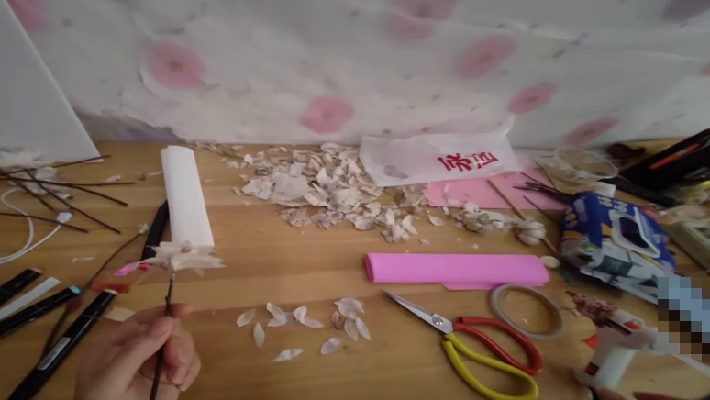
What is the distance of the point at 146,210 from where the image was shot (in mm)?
362

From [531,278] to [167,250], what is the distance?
0.473 meters

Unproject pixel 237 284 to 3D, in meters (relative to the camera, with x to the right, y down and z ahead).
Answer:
(-0.141, 0.134, 0.317)

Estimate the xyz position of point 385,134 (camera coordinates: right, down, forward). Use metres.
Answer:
(0.054, -0.170, 0.626)

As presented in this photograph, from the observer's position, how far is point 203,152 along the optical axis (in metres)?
0.487

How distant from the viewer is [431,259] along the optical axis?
408 millimetres

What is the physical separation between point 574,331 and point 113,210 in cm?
63.9

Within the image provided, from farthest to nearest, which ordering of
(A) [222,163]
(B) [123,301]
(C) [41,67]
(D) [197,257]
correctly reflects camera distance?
(A) [222,163], (C) [41,67], (B) [123,301], (D) [197,257]

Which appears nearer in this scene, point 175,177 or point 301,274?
point 301,274

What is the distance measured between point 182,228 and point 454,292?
377 mm

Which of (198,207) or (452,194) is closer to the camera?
(198,207)

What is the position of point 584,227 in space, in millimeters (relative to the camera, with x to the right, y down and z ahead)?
(336, 61, 506)

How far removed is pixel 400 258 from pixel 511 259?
0.167 meters

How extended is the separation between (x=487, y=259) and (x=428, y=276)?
0.091 meters

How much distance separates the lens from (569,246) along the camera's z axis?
0.497 meters

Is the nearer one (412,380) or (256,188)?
(412,380)

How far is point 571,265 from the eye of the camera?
0.487 m

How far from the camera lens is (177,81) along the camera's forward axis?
40.1 cm

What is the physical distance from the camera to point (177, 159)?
0.427m

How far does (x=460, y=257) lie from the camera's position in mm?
420

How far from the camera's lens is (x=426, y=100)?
1.887 feet

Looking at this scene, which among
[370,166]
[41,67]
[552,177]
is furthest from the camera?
[552,177]

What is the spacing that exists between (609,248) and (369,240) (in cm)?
32.6
